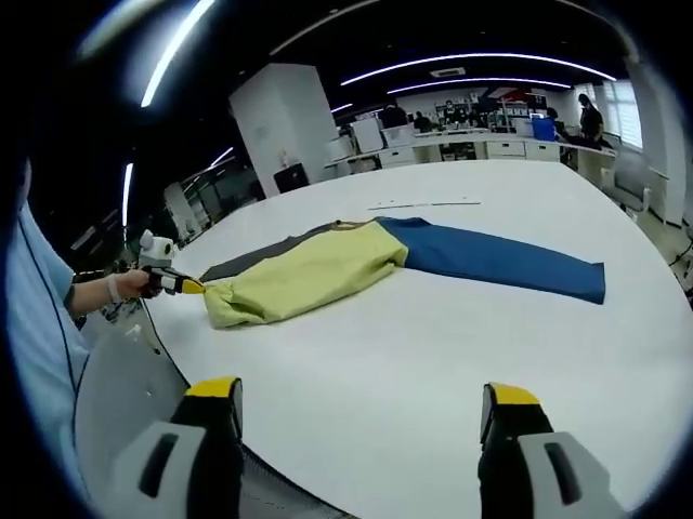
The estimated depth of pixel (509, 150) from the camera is 1.584 metres.
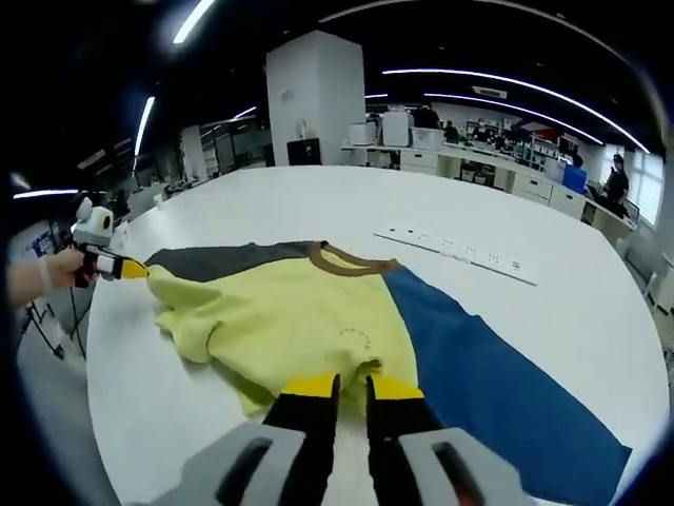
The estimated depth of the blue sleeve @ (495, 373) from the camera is 0.156 metres.
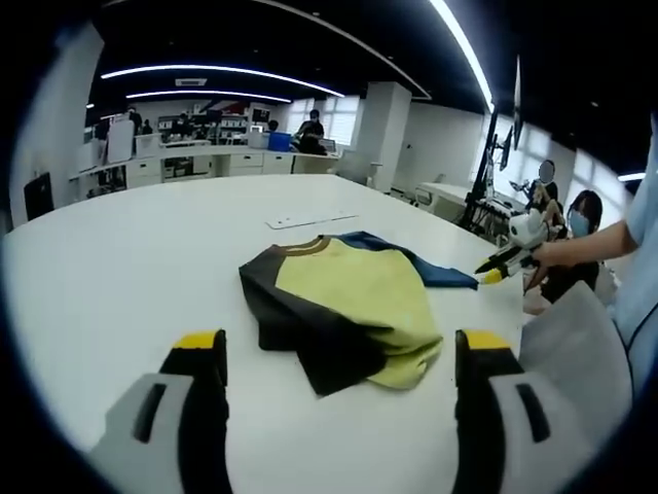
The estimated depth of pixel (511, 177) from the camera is 3.295 metres.
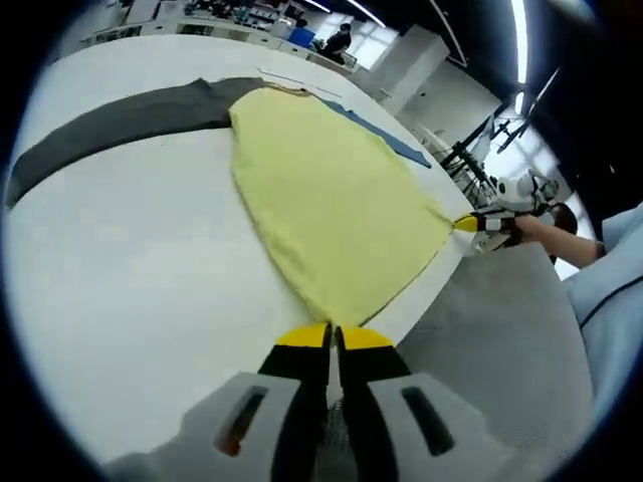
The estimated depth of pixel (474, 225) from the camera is 0.337 metres.
